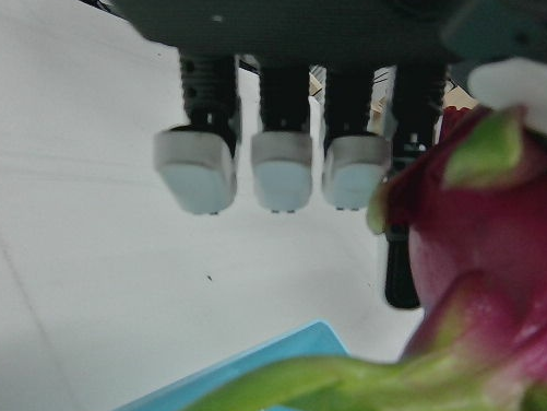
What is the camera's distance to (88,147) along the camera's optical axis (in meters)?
0.550

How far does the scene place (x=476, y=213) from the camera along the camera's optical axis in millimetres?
97

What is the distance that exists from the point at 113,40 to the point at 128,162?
0.294 meters

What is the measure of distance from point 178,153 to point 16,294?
307 mm

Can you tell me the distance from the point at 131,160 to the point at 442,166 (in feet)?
1.728

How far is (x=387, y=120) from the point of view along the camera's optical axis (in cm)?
14.8

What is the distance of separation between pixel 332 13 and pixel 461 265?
5.4 centimetres

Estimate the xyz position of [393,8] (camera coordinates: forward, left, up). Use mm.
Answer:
(84, -20, 33)

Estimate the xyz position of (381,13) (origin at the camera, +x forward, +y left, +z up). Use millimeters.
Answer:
(85, -18, 33)

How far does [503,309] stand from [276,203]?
3.18 inches

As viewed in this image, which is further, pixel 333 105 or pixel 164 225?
pixel 164 225

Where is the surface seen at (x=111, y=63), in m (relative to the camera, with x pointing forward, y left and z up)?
(0.718, 0.230, 0.202)

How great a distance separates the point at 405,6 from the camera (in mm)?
83

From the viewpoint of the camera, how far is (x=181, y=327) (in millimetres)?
459

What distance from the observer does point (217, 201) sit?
0.134 metres

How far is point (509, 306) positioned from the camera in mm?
89

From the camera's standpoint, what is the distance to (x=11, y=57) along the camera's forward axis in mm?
565

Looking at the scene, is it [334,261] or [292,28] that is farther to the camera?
[334,261]

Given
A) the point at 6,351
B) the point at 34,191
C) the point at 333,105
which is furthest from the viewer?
the point at 34,191

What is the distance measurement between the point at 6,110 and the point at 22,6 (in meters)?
0.240

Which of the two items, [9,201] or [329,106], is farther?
[9,201]

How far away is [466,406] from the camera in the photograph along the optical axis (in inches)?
3.48

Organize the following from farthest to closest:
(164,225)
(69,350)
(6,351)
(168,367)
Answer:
(164,225), (168,367), (69,350), (6,351)
